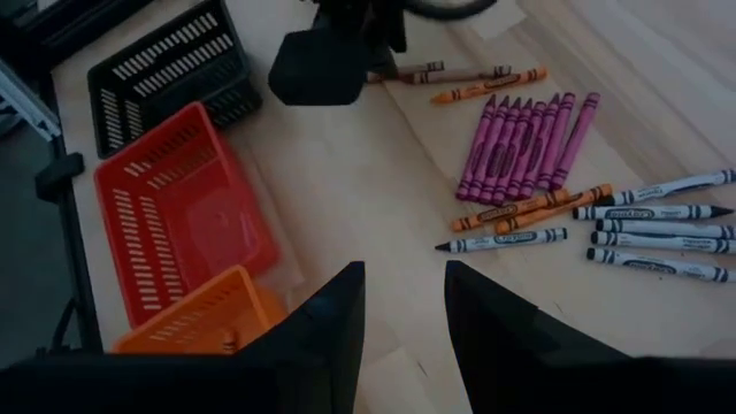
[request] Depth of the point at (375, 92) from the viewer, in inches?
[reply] 13 in.
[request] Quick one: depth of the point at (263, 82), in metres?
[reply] 0.37 m.
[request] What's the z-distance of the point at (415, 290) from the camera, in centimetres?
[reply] 28 cm.
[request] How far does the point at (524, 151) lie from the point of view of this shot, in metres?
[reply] 0.28 m.
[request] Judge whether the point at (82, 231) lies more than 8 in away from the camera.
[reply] Yes.
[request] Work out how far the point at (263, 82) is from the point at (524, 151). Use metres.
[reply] 0.26 m.
